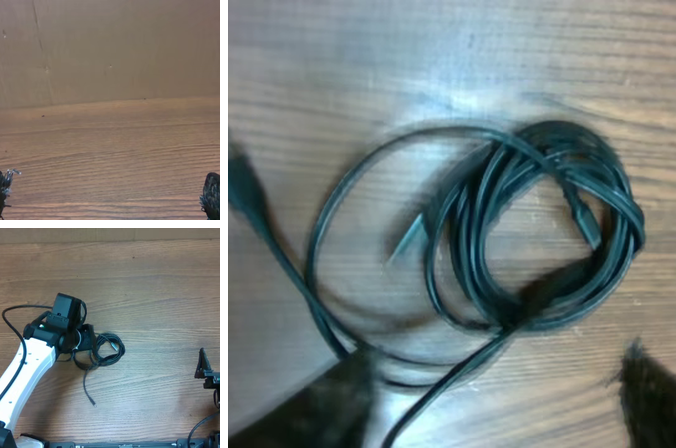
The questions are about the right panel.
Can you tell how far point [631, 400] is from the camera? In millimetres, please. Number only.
83

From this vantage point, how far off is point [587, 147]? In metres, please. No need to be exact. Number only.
0.21

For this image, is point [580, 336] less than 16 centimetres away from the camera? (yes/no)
no

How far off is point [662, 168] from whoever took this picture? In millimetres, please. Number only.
226

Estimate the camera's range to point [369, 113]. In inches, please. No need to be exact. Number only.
8

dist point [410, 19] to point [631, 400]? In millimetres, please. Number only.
178

